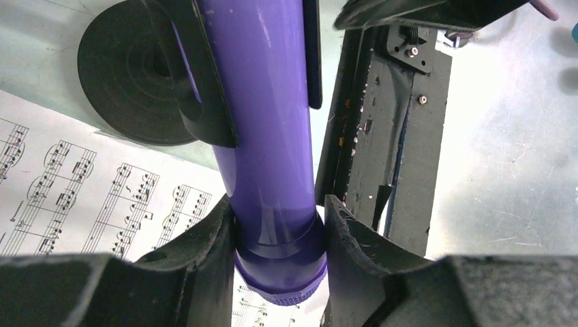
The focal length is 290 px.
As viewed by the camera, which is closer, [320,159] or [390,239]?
[320,159]

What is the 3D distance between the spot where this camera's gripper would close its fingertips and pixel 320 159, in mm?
142

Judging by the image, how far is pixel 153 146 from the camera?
0.740 feet

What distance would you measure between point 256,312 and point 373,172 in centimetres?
17.6

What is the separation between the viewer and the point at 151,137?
22.1 cm

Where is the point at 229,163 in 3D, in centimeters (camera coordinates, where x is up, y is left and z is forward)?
(0.0, 2.0, 9.5)

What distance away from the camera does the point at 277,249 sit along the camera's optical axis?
0.117m

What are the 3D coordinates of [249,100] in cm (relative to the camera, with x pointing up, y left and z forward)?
(1.7, 1.1, 7.9)

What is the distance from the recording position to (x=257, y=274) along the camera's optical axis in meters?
0.122

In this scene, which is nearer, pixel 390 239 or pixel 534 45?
pixel 390 239

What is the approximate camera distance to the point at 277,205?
0.103 metres

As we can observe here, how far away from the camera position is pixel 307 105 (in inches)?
3.60

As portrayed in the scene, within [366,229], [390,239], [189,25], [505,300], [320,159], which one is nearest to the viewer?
[505,300]

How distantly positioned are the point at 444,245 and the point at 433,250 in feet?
0.060

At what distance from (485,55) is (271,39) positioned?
430mm

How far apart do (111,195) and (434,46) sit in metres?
0.364

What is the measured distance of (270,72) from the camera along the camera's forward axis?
7.6 centimetres

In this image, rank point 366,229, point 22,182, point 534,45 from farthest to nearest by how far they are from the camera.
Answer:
point 534,45 → point 22,182 → point 366,229

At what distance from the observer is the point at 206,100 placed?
0.079 m

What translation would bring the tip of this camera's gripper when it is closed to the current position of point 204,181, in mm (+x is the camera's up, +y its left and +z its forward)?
(4, 68, 90)

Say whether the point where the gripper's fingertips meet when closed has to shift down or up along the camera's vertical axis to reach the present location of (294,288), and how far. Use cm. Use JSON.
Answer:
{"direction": "down", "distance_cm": 3.5}

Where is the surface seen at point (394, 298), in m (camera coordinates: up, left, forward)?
(-0.021, -0.016, 0.045)

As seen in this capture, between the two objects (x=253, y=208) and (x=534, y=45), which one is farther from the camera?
(x=534, y=45)

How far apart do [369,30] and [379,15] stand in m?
0.239

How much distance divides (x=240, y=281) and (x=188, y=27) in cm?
7.0

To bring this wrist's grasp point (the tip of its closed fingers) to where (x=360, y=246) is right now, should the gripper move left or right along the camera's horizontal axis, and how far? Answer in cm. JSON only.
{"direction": "right", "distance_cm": 2.1}

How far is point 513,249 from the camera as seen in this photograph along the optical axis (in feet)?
1.297
